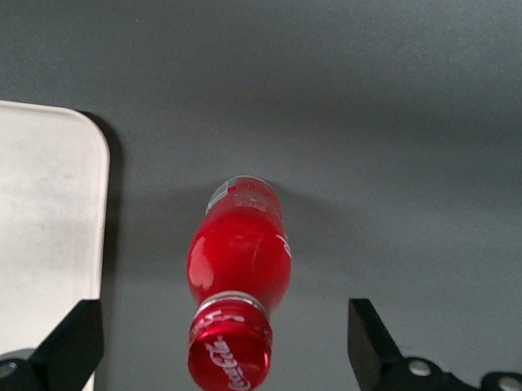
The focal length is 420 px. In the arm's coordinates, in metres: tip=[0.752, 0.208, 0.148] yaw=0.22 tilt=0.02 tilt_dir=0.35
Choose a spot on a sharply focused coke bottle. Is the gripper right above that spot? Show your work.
Sharply focused coke bottle: at (239, 261)
Spot straight below the gripper: (220, 307)
Error right in the picture ~ 0.007 m
Error up in the picture ~ 0.011 m
Picture right, in the arm's axes = (cos(yaw), sin(yaw)) = (cos(0.22), sin(0.22)) = (0.976, 0.218)
Picture up, in the arm's axes = (-sin(yaw), cos(yaw)) = (-0.218, 0.976)
Move = error right * picture right + error up * picture up = 0.007 * (0.976, 0.218) + 0.011 * (-0.218, 0.976) = (0.004, 0.012) m
Goal = tip + move = (0.752, 0.208) + (0.004, 0.012) = (0.756, 0.220) m
Length of the move = sqrt(0.004**2 + 0.012**2) = 0.013 m
Lined up (within 0.02 m)? 0.013 < 0.02, so yes
